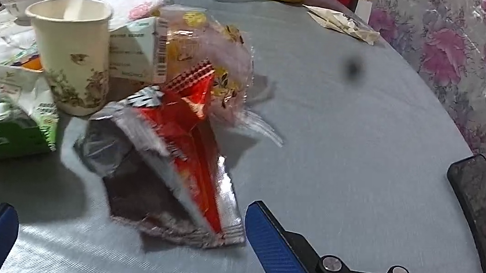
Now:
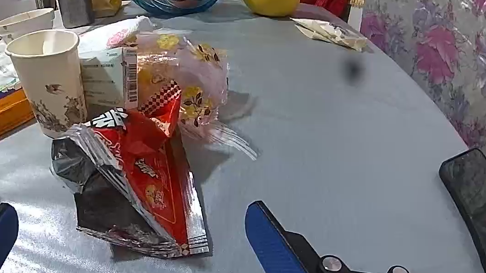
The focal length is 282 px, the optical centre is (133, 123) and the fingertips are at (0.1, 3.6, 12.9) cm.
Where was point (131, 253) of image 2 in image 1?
[162, 243]
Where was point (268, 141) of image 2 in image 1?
[291, 128]
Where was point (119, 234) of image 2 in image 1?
[151, 222]
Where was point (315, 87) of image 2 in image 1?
[331, 77]
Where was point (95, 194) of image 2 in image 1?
[123, 179]
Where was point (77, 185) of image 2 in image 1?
[108, 169]
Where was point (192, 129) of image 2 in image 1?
[218, 111]
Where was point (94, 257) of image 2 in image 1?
[122, 248]
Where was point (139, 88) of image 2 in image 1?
[168, 63]
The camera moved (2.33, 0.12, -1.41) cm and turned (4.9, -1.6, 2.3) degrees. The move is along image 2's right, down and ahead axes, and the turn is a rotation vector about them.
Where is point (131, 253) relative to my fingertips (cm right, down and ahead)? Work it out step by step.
In image 1: (162, 243)
Lens distortion: large, but it mostly cancels out here
Without the rotation = (162, 243) rotated by (-4.9, 1.6, -2.3) degrees = (177, 272)
Disparity in x = 177 − 131 = 46 px
Pixels from centre = 177 − 133 = 44 px
Depth = (focal length × move right − pixels from centre × move ahead) ÷ disparity = (282 × 2.33 − 44 × (-1.41)) ÷ 46 = (657.06 − (-62.04)) ÷ 46 = 719.1 ÷ 46 = 15.6 cm
Right of the camera ≈ -0.1 cm
Down from the camera ≈ 7.8 cm
From the fingertips = (right, down, depth) − fingertips = (-0.1, 7.8, 15.6) − (0.1, 3.6, 12.9) = (-0.2, 4.2, 2.7) cm
Between the fingers? no
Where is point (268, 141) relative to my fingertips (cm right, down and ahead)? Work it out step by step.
In image 1: (291, 128)
Lens distortion: too large to triangulate
Depth ≈ 20.4 cm
Right of the camera ≈ 10.6 cm
Down from the camera ≈ 1.5 cm
From the fingertips = (right, down, depth) − fingertips = (10.6, 1.5, 20.4) − (0.1, 3.6, 12.9) = (10.5, -2.1, 7.5) cm
Between the fingers? no
